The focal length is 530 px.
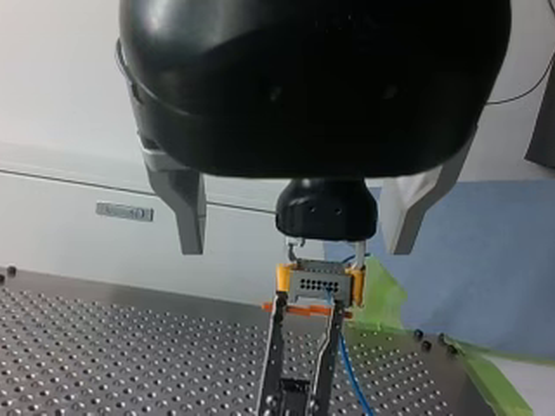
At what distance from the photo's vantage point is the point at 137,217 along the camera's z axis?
1.085m

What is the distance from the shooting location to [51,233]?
1085 millimetres

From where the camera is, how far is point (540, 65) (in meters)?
1.234

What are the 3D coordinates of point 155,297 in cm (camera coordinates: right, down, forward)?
(-14.7, 10.7, 62.3)

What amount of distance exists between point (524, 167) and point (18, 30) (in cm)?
123.6

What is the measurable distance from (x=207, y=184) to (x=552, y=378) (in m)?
0.765

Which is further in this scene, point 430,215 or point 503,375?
point 430,215

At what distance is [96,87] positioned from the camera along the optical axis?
1262 millimetres

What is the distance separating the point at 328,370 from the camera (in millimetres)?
230

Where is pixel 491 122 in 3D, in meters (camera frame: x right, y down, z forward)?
(0.498, -0.199, 1.262)

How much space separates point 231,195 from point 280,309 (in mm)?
909

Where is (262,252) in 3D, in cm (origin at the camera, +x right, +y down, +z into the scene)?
(-3.1, 9.3, 110.6)

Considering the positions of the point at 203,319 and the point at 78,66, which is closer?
the point at 203,319

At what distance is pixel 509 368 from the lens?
1.992ft

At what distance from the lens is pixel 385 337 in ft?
2.045

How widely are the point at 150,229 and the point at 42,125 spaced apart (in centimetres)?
43.7

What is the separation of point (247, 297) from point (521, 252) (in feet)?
1.754

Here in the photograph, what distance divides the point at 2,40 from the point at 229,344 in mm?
1065

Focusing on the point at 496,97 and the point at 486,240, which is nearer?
the point at 486,240

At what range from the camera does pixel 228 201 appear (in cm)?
109.2

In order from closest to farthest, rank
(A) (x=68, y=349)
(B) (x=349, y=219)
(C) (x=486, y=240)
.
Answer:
(B) (x=349, y=219)
(A) (x=68, y=349)
(C) (x=486, y=240)

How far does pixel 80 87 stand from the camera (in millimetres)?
1261

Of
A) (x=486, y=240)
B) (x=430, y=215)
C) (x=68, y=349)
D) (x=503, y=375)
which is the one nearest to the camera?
(x=68, y=349)
